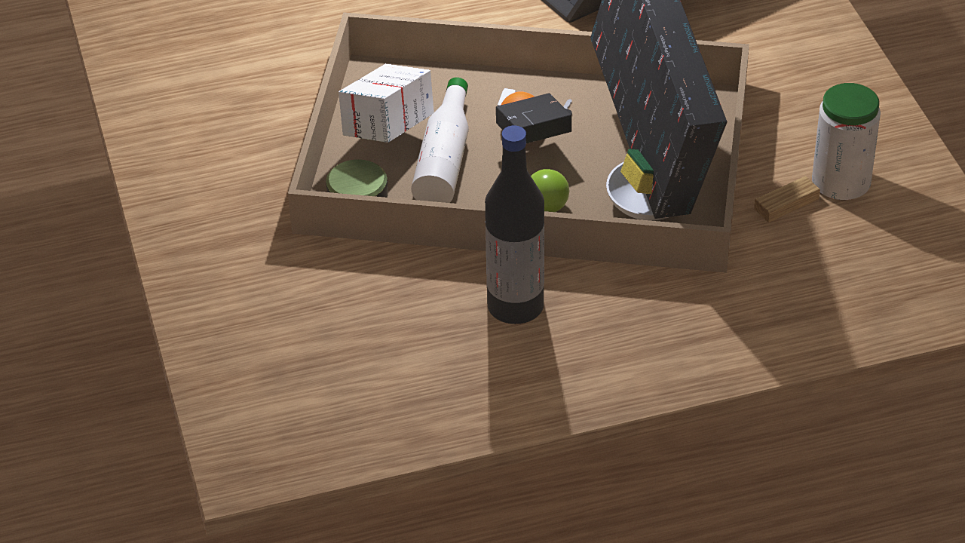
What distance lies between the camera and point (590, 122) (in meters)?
3.32

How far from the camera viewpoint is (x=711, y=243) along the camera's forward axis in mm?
3067

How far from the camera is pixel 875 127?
10.232 ft

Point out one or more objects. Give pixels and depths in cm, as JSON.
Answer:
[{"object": "jar", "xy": [846, 141], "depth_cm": 311.5}, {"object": "block", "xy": [786, 199], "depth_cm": 317.2}]

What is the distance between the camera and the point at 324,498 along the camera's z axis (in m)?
2.84

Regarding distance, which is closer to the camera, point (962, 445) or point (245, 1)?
point (245, 1)

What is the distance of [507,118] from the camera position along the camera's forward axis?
320.2 centimetres

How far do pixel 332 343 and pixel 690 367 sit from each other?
18.55 inches

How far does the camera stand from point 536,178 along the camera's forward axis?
3.15 meters

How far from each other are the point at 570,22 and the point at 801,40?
0.35 m

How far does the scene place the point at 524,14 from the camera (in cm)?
350.8

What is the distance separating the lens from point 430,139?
3213mm

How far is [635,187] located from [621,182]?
9.3 centimetres

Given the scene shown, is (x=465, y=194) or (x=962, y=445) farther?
(x=962, y=445)

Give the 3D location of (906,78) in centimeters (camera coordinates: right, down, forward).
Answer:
(84.1, -38.2, 454.8)

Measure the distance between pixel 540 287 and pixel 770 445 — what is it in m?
0.98

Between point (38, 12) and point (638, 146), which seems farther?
point (38, 12)

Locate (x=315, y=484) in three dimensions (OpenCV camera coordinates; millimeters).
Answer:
(-207, 264, 2845)
